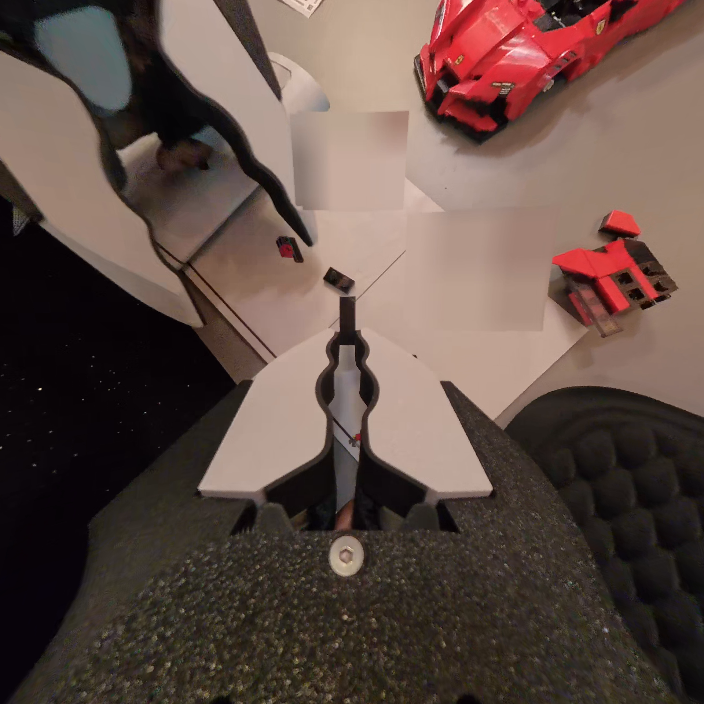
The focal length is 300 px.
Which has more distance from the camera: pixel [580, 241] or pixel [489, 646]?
pixel [580, 241]

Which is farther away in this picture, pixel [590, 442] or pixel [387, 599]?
pixel [590, 442]

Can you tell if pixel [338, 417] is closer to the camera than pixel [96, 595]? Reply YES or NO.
NO

